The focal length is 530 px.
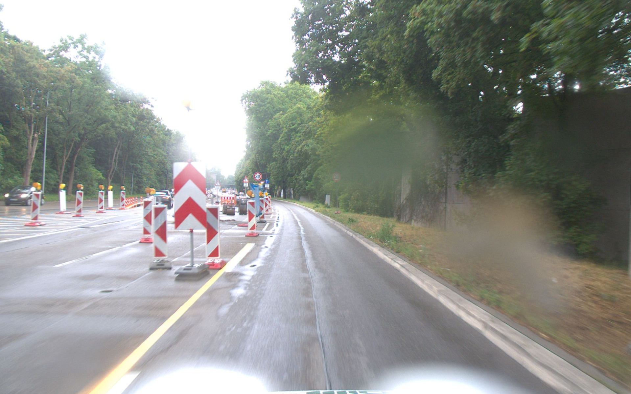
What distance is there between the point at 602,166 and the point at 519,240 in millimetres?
2864

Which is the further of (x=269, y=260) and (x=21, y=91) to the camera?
(x=21, y=91)

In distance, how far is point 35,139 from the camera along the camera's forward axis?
5838cm

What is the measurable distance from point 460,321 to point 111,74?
177 feet

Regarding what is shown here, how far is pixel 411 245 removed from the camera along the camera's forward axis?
1368 centimetres

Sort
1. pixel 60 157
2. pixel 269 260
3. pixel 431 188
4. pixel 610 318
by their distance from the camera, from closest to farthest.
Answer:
1. pixel 610 318
2. pixel 269 260
3. pixel 431 188
4. pixel 60 157

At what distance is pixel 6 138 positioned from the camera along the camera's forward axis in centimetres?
4231

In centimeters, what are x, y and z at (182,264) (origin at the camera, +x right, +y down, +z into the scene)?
(-297, 144, 1137)

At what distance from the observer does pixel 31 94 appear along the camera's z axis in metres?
49.6

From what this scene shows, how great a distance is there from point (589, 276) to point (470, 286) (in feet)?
6.98

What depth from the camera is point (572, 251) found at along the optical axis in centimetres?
1325

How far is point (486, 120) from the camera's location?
17279 mm

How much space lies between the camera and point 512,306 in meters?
6.59

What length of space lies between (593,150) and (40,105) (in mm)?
49685

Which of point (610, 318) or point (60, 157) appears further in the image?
point (60, 157)

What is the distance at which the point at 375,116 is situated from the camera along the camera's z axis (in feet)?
97.2

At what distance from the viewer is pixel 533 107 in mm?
12853

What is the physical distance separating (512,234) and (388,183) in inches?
941

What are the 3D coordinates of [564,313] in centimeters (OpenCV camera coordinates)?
(286, 134, 623)

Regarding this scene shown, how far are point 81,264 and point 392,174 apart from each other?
30642mm

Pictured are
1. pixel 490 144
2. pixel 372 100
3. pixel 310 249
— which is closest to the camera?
pixel 310 249

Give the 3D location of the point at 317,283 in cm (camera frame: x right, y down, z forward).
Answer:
(-5, 152, 937)

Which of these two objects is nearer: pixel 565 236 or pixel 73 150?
pixel 565 236
